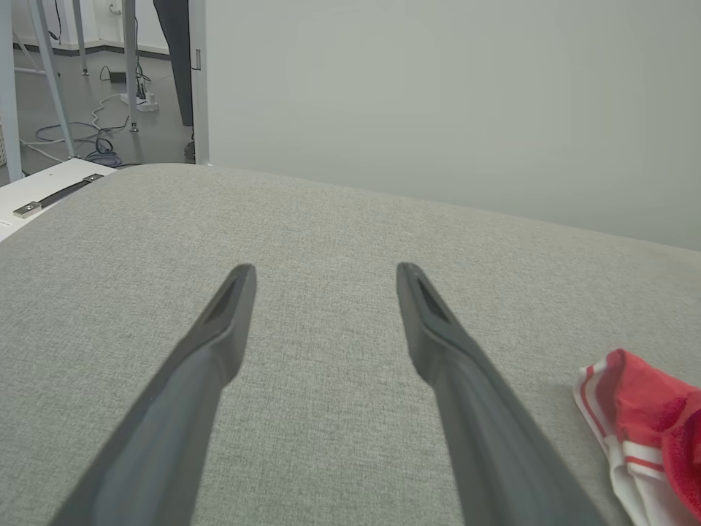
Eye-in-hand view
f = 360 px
farther item, the spot at (230, 317) vs the spot at (71, 103): The spot at (71, 103).
the spot at (223, 139)/the shirt located at (648, 409) farther from lens: The spot at (223, 139).
camera depth of the spot at (458, 241): 38.4 cm.
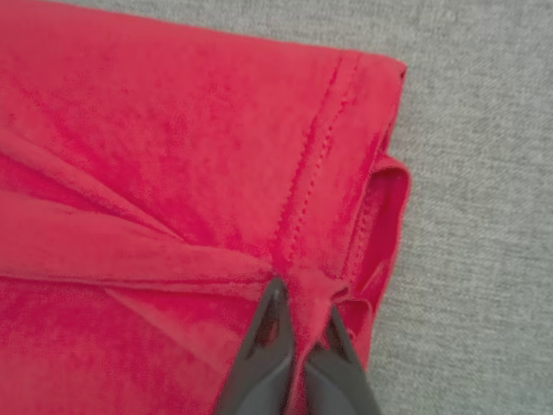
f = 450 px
farther item, the hem located at (334, 152) vs the spot at (267, 327): The hem located at (334, 152).
camera depth of the spot at (176, 102): 11.9 cm.
